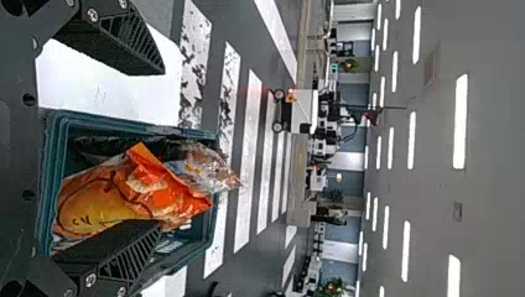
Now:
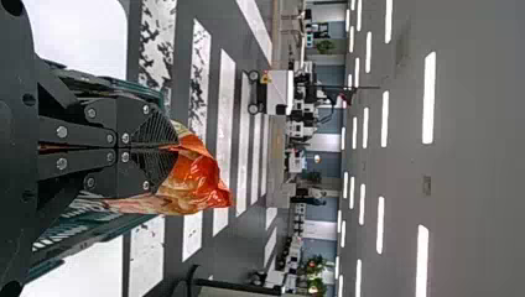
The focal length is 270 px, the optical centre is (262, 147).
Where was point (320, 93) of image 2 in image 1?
[343, 111]
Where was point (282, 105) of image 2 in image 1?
[306, 124]
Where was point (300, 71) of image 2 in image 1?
[324, 89]
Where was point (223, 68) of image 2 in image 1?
[250, 88]
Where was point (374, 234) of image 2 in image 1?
[399, 260]
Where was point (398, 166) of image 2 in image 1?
[425, 190]
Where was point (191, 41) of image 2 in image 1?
[222, 63]
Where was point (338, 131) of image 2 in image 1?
[361, 150]
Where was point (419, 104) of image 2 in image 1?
[449, 127]
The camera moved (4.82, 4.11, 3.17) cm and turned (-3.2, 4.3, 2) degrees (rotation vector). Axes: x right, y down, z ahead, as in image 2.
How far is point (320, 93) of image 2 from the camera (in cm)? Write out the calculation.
In image 1: (343, 111)
Lens distortion: small
Corrected for the turn = (343, 111) rotated by (3.2, -4.3, -2) degrees = (320, 94)
Disparity in y = 94 - 93 = 1 px, too small to triangulate
Depth by eye ~ 1200.5 cm
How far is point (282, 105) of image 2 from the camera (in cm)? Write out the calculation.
In image 1: (306, 124)
Lens distortion: small
Corrected for the turn = (306, 124) rotated by (3.2, -4.3, -2) degrees = (285, 108)
Disparity in x = 285 - 282 = 3 px, too small to triangulate
Depth by eye ~ 438.6 cm
